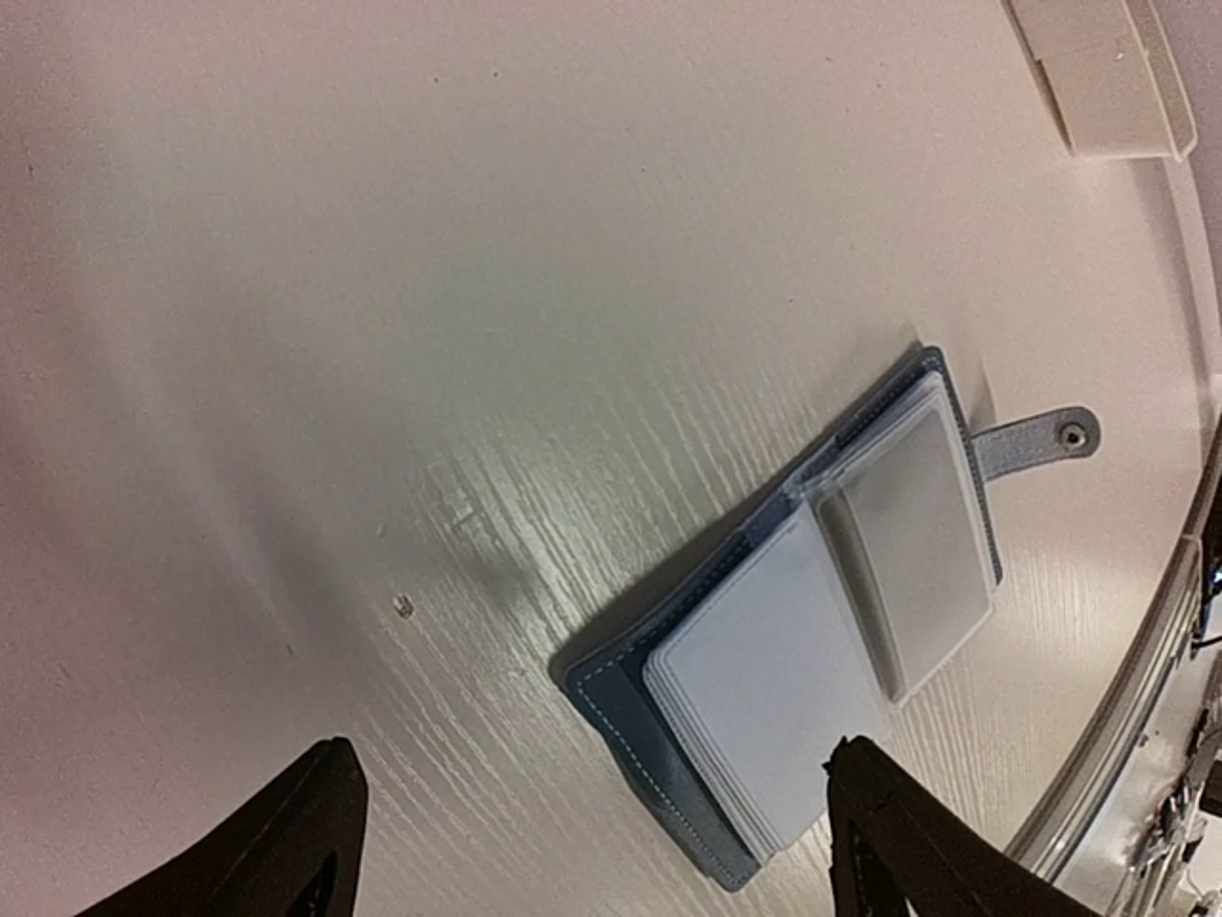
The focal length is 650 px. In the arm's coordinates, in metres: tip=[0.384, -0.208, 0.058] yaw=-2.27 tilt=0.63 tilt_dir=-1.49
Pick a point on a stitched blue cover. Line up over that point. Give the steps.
Stitched blue cover: pixel (604, 686)
Going straight down, the gripper lands at: (487, 680)
Error right in the picture ≈ 0.027 m
Error up in the picture ≈ -0.004 m
Picture right, in the arm's axes = (cos(yaw), sin(yaw)) = (cos(-2.27), sin(-2.27)) = (-0.644, -0.765)
Picture up, in the arm's axes = (-sin(yaw), cos(yaw)) = (0.765, -0.644)
Move = error right × picture right + error up × picture up = 0.027 × (-0.644, -0.765) + (-0.004) × (0.765, -0.644) = (-0.020, -0.018) m
Goal = tip + move = (0.384, -0.208) + (-0.020, -0.018) = (0.364, -0.226) m
Length of the move = √((-0.020)² + (-0.018)²) = 0.027 m
Already lined up (within 0.02 m)? 0.027 ≥ 0.02, so no
